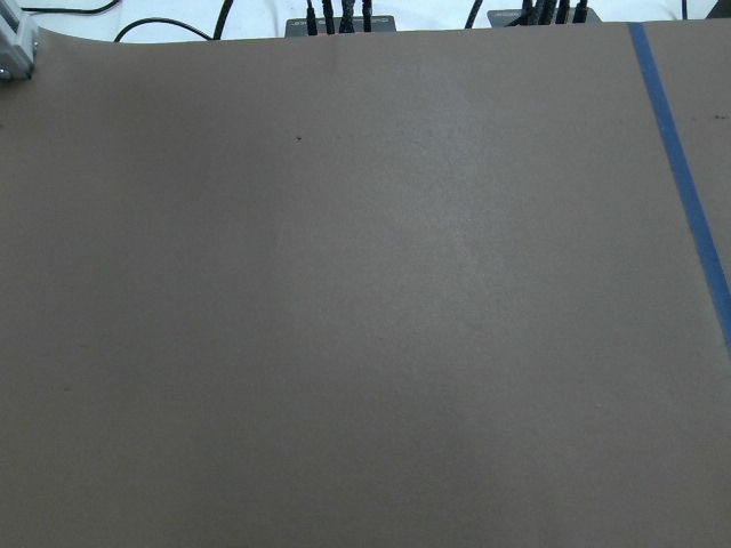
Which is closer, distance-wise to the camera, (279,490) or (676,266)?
(279,490)

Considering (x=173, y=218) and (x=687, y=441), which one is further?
(x=173, y=218)

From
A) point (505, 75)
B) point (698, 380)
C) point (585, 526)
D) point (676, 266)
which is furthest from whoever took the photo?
point (505, 75)

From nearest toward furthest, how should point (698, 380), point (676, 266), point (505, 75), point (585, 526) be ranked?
point (585, 526), point (698, 380), point (676, 266), point (505, 75)

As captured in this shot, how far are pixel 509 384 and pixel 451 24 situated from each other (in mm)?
357

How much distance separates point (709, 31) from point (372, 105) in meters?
0.23

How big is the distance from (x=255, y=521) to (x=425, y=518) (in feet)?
0.24

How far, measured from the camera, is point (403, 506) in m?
0.23

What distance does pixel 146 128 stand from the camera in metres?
0.31

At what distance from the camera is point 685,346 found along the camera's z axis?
0.26 metres

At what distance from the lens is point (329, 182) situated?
0.29m

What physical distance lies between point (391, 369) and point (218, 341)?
8.5cm

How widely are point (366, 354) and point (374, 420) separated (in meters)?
0.03

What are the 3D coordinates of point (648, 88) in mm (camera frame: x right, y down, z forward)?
(171, -112, 321)

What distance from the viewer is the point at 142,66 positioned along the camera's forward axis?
325mm

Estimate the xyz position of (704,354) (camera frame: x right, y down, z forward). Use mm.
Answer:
(165, 40, 258)

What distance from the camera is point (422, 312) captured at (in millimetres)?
265

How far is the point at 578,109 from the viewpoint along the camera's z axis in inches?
12.40

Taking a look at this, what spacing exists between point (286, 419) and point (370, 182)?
5.30 inches

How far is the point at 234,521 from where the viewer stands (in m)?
0.23

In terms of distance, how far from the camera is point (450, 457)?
239 mm

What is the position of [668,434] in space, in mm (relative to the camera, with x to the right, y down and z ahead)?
(139, 75, 244)

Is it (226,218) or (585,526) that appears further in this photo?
(226,218)
